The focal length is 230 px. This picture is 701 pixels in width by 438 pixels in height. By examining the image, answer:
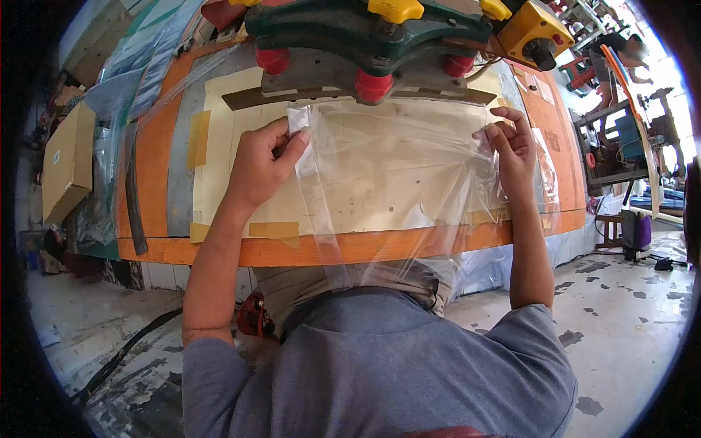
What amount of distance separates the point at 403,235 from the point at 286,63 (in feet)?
0.91

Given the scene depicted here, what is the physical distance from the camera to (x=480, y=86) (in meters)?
0.34

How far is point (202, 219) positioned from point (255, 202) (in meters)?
0.14

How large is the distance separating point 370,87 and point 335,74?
0.05 metres

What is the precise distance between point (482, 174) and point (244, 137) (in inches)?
13.26

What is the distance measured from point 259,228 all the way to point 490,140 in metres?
0.36

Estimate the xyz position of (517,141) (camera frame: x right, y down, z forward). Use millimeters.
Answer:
(238, -108, 263)

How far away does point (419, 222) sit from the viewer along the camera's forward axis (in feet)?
1.06

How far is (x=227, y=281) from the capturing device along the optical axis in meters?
0.27

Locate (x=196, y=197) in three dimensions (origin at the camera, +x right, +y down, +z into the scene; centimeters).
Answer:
(-27.5, -2.6, 30.7)

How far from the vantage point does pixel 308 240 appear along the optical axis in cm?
31.9

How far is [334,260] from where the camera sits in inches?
12.65

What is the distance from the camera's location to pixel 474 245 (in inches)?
13.28

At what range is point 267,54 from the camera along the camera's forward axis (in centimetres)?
19.1

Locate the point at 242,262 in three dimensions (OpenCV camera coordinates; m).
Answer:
(-0.184, 0.077, 0.314)

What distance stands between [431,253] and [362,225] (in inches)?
4.57

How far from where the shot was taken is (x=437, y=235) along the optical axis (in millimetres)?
327

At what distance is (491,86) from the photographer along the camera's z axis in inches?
13.80
